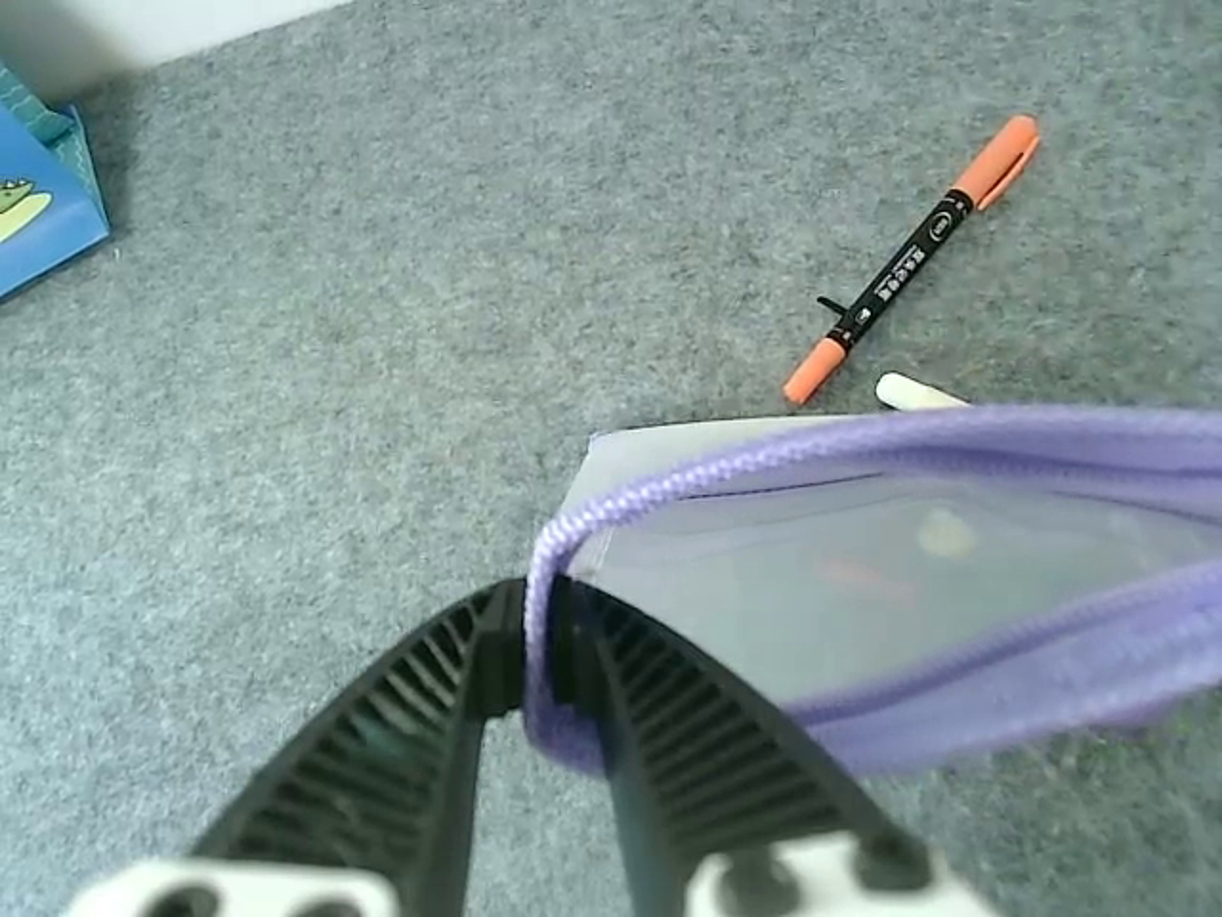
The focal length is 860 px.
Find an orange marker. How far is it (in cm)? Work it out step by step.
Position in the image: (999, 163)
Edge pixels: (805, 357), (1031, 118)
Size in pixels = √((1031 − 805)² + (357 − 118)²) = 329 px
Real size ≈ 10.4 cm
Depth = focal length × real size ÷ size in pixels = 860 × 10.4 ÷ 329 = 27.2 cm
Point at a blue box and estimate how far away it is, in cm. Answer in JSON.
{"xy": [52, 214], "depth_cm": 30.3}
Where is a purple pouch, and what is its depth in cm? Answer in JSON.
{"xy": [999, 574], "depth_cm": 23.5}
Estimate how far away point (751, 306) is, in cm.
28.2
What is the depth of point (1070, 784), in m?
0.259
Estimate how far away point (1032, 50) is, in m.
0.282
